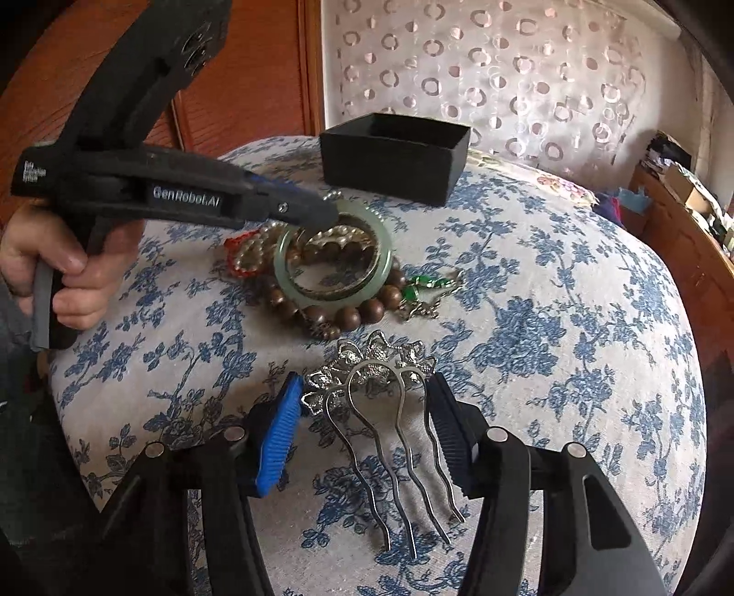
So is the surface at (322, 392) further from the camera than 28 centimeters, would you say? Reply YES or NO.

NO.

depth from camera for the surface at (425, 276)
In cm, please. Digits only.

18.0

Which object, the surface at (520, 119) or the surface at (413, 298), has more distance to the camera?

surface at (520, 119)

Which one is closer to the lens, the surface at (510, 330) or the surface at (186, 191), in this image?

surface at (186, 191)

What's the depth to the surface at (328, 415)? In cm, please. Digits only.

11.9

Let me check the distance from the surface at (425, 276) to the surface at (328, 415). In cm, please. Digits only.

10.7

